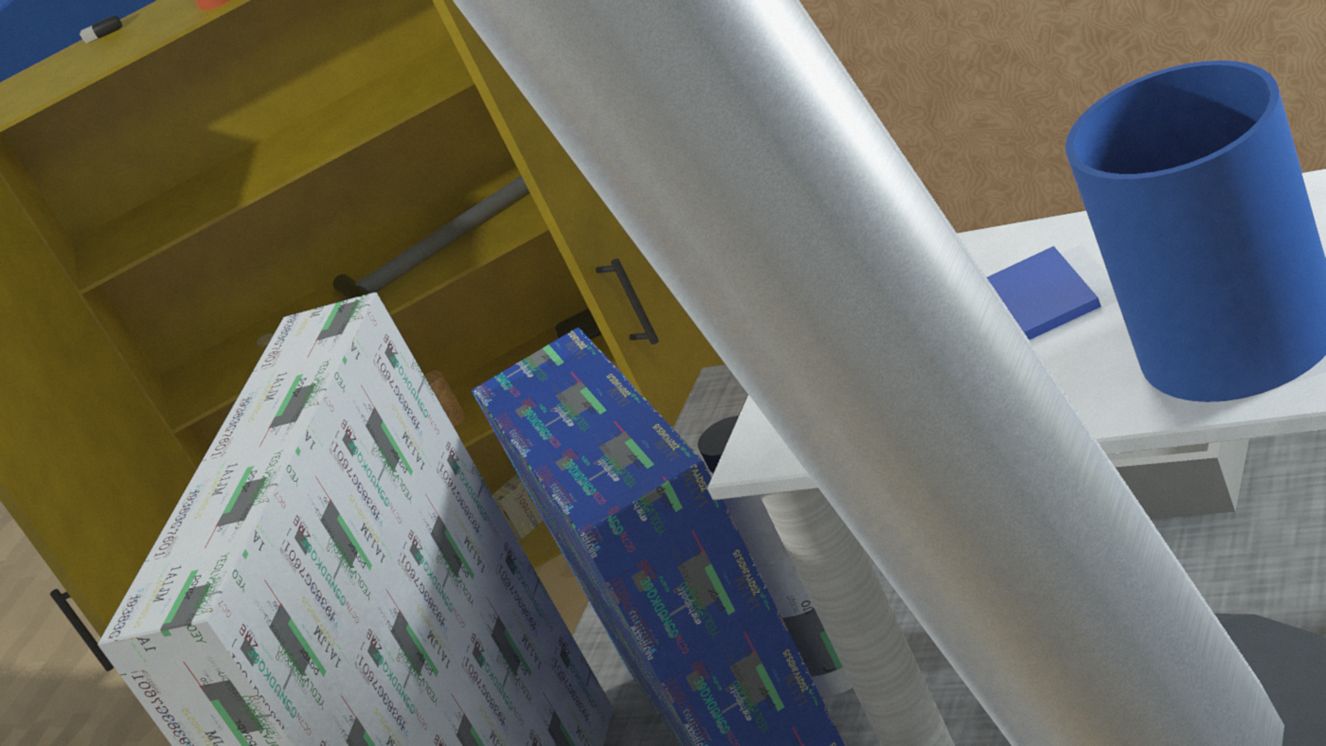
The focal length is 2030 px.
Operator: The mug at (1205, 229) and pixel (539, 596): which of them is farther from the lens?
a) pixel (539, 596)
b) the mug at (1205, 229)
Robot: a
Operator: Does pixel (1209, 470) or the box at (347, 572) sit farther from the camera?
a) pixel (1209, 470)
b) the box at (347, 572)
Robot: a
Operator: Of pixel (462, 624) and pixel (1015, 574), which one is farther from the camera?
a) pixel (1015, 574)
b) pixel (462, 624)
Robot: b
